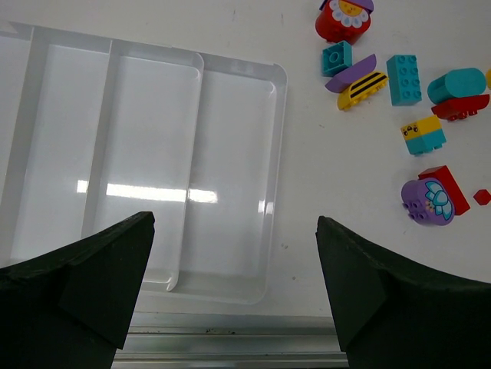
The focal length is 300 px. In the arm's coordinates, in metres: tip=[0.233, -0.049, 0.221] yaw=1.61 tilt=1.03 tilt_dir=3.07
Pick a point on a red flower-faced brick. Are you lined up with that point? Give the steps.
Red flower-faced brick: at (343, 17)
Going straight down, the gripper lands at: (210, 225)
Offset right in the image ≈ 0.157 m
Offset up in the image ≈ 0.259 m
Image right, in the arm's axes = (cos(yaw), sin(yaw)) = (cos(1.61), sin(1.61)) = (-0.039, 0.999)
Image up, in the arm's axes = (-sin(yaw), cos(yaw)) = (-0.999, -0.039)
Move = offset right × image right + offset up × image up = 0.157 × (-0.039, 0.999) + 0.259 × (-0.999, -0.039) = (-0.265, 0.147) m
Goal = tip + move = (0.233, -0.049) + (-0.265, 0.147) = (-0.032, 0.098) m
Distance to move = √((-0.265)² + 0.147²) = 0.303 m
Lined up (within 0.02 m)? 0.303 ≥ 0.02, so no
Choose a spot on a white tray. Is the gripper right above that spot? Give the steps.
White tray: at (278, 77)
Going straight down, the gripper lands at: (210, 225)
Offset right in the image ≈ 0.075 m
Offset up in the image ≈ 0.177 m
Image right, in the arm's axes = (cos(yaw), sin(yaw)) = (cos(1.61), sin(1.61)) = (-0.039, 0.999)
Image up, in the arm's axes = (-sin(yaw), cos(yaw)) = (-0.999, -0.039)
Move = offset right × image right + offset up × image up = 0.075 × (-0.039, 0.999) + 0.177 × (-0.999, -0.039) = (-0.180, 0.068) m
Goal = tip + move = (0.233, -0.049) + (-0.180, 0.068) = (0.053, 0.019) m
Distance to move = √((-0.180)² + 0.068²) = 0.192 m
Lined up (within 0.02 m)? 0.192 ≥ 0.02, so no
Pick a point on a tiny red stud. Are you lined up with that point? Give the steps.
Tiny red stud: at (482, 197)
Going straight down, the gripper lands at: (210, 225)
Offset right in the image ≈ 0.368 m
Offset up in the image ≈ 0.041 m
Image right, in the arm's axes = (cos(yaw), sin(yaw)) = (cos(1.61), sin(1.61)) = (-0.039, 0.999)
Image up, in the arm's axes = (-sin(yaw), cos(yaw)) = (-0.999, -0.039)
Move = offset right × image right + offset up × image up = 0.368 × (-0.039, 0.999) + 0.041 × (-0.999, -0.039) = (-0.055, 0.366) m
Goal = tip + move = (0.233, -0.049) + (-0.055, 0.366) = (0.178, 0.317) m
Distance to move = √((-0.055)² + 0.366²) = 0.370 m
Lined up (within 0.02 m)? 0.370 ≥ 0.02, so no
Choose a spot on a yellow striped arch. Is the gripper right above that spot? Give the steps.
Yellow striped arch: at (363, 88)
Going straight down, the gripper lands at: (210, 225)
Offset right in the image ≈ 0.182 m
Offset up in the image ≈ 0.168 m
Image right, in the arm's axes = (cos(yaw), sin(yaw)) = (cos(1.61), sin(1.61)) = (-0.039, 0.999)
Image up, in the arm's axes = (-sin(yaw), cos(yaw)) = (-0.999, -0.039)
Move = offset right × image right + offset up × image up = 0.182 × (-0.039, 0.999) + 0.168 × (-0.999, -0.039) = (-0.175, 0.175) m
Goal = tip + move = (0.233, -0.049) + (-0.175, 0.175) = (0.058, 0.126) m
Distance to move = √((-0.175)² + 0.175²) = 0.247 m
Lined up (within 0.02 m)? 0.247 ≥ 0.02, so no
